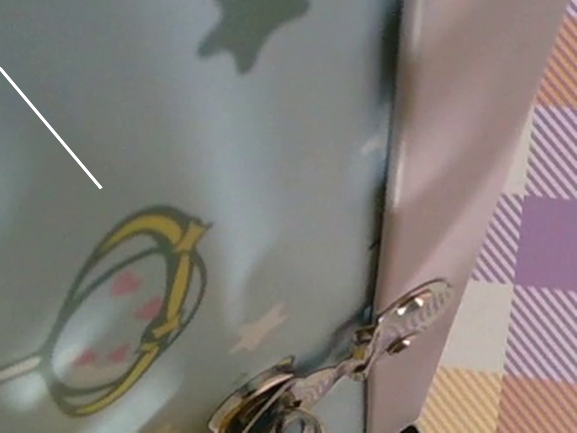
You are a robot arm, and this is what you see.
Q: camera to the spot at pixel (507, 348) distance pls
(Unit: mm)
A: about 649mm
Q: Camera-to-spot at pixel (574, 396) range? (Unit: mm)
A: about 636mm
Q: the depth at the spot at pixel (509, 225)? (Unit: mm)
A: about 659mm
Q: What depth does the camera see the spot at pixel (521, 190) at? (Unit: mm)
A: about 660mm
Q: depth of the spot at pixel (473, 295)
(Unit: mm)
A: about 658mm
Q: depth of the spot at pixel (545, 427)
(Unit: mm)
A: about 638mm
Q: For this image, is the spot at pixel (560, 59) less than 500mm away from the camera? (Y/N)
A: N
